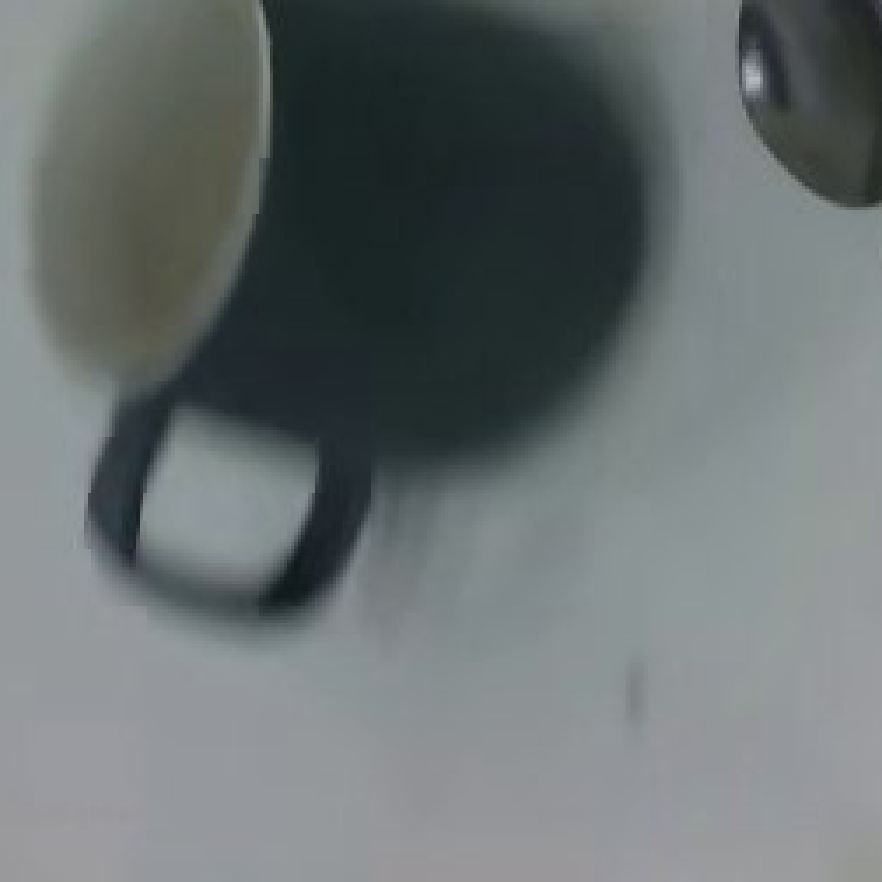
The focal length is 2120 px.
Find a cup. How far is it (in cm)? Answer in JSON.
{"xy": [344, 197], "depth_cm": 34.4}
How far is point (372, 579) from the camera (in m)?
0.430
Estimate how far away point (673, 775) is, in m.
0.359
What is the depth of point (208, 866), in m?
0.454
